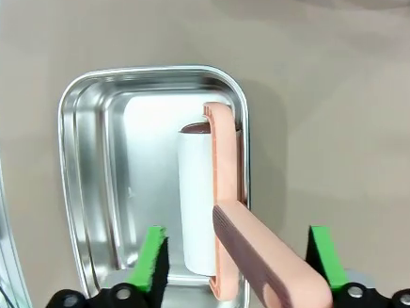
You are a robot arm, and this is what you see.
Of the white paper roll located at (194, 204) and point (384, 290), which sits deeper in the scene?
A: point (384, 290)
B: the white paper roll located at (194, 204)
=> A: point (384, 290)
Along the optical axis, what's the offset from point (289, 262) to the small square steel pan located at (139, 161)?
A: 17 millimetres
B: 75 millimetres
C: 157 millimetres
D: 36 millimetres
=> C: 157 millimetres
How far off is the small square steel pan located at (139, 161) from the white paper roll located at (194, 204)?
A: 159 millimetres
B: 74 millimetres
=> B: 74 millimetres
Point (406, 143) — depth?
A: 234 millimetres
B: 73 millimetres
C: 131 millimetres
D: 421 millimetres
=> A: 234 millimetres
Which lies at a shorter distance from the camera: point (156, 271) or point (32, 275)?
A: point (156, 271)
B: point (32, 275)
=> A: point (156, 271)
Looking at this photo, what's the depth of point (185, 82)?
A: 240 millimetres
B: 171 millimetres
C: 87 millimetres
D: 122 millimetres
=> A: 240 millimetres
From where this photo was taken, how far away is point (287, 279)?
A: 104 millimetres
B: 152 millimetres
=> A: 104 millimetres
